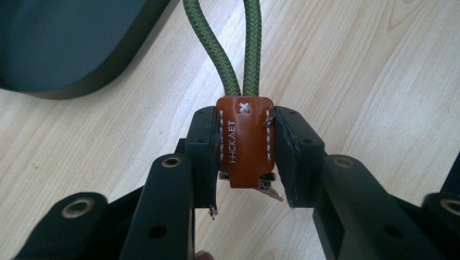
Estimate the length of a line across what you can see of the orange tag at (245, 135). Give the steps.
True size ≈ 3.8 cm
Edge pixels: (245, 96), (245, 187)
Size in pixels = 187 - 96 = 91 px
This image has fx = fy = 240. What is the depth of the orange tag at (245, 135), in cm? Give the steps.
Depth = focal length * true size / size in pixels = 240 * 3.8 / 91 = 10.0 cm
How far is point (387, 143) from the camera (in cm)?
20.1
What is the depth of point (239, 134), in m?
0.098
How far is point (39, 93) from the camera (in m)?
0.181
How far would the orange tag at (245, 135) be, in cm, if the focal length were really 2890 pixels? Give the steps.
Depth = focal length * true size / size in pixels = 2890 * 3.8 / 91 = 120.7 cm
